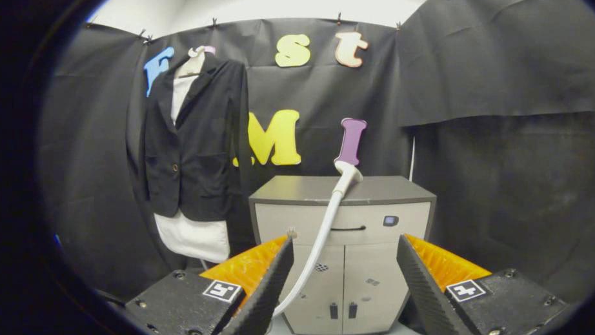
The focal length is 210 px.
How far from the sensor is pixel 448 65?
0.539 metres

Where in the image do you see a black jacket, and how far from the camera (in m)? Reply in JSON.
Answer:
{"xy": [197, 135], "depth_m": 0.633}

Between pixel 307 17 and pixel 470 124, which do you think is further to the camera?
pixel 307 17

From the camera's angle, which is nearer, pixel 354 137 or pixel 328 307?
pixel 328 307

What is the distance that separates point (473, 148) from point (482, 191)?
182mm

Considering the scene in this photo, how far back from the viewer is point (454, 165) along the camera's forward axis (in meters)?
0.644

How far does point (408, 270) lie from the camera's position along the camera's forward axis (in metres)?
0.104

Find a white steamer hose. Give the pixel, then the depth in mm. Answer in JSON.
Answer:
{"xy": [320, 245], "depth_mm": 462}

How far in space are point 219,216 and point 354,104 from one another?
89.8 centimetres

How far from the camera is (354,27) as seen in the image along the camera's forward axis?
955 mm

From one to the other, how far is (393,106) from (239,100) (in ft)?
2.596

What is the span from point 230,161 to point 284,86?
636mm

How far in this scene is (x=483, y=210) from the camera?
18.58 inches

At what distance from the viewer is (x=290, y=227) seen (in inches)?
22.16

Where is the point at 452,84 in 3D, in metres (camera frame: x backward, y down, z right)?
(-0.543, -0.351, 0.544)

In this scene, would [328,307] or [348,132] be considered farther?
[348,132]

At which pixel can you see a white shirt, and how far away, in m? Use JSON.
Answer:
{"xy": [195, 235], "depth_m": 0.625}

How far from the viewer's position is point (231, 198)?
0.671 m

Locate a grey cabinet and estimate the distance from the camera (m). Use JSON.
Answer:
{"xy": [342, 232], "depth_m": 0.549}

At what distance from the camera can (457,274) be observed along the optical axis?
0.232 feet

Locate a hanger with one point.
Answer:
(201,55)

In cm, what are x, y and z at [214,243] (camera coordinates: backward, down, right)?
(-62.1, 29.1, -29.7)
